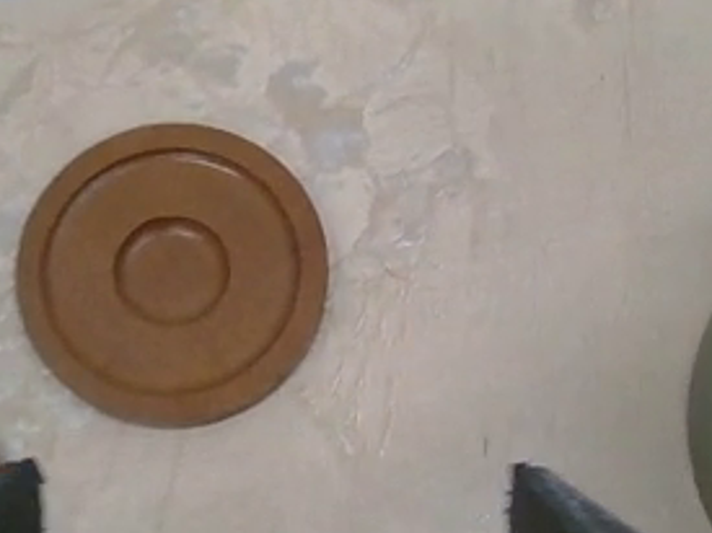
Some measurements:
distance from camera to the matt brown saucer @ (169, 272) = 356 mm
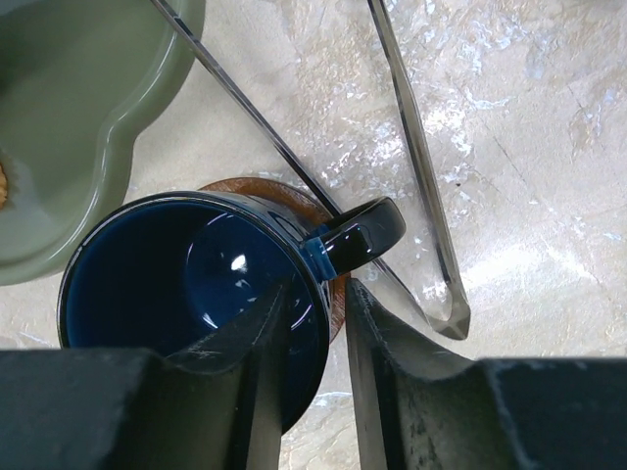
distance from camera to the brown saucer @ (255, 188) = 198 mm
